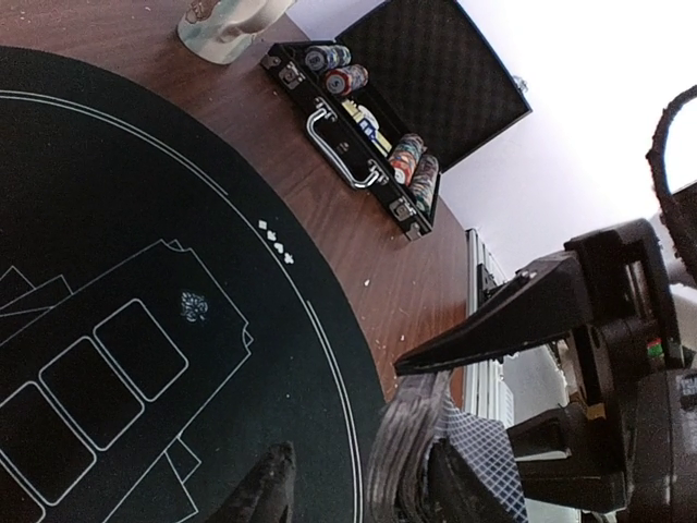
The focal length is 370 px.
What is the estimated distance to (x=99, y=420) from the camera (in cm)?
12.7

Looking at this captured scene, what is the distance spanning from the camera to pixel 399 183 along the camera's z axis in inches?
16.87

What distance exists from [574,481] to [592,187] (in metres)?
0.687

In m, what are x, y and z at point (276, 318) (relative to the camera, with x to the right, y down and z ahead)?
(-0.055, 0.030, 0.238)

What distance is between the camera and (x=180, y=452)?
0.150 metres

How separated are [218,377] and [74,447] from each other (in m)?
0.088

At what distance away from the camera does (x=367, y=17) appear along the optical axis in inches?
19.64

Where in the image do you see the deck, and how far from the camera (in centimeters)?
[405, 451], 8.2 centimeters

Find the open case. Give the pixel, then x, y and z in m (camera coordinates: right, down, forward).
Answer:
(436, 65), at (0.127, -0.341, 0.531)

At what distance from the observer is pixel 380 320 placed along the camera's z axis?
13.17 inches

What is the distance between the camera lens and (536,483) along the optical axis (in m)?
0.106

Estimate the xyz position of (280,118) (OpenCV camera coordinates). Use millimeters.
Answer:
(-82, -161, 354)

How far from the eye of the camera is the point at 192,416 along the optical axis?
0.538 ft

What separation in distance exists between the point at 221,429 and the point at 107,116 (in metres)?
0.210

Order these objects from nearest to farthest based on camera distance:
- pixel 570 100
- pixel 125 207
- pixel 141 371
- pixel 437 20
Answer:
pixel 141 371 → pixel 125 207 → pixel 437 20 → pixel 570 100

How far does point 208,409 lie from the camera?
0.173m

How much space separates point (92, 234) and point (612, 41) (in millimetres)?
761

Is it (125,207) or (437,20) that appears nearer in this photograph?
(125,207)

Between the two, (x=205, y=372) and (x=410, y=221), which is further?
(x=410, y=221)
